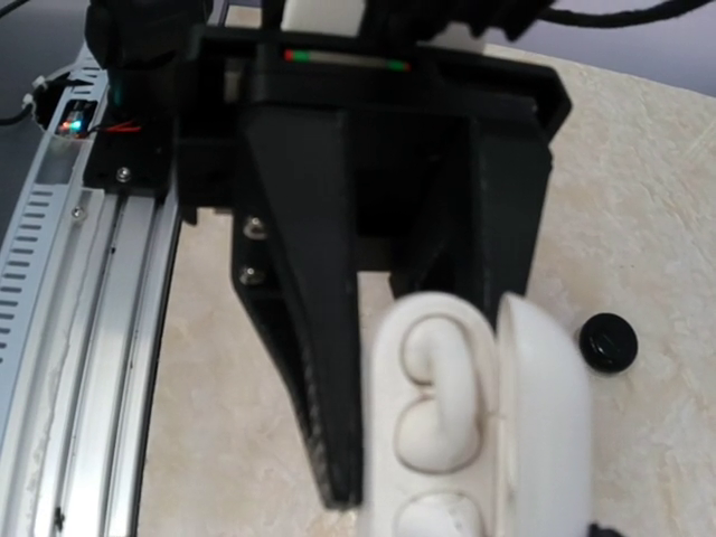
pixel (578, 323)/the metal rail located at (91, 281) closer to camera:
The metal rail located at (91, 281)
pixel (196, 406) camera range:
35.9 centimeters
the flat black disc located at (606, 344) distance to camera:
42.0 centimeters
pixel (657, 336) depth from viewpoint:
45.6 centimeters
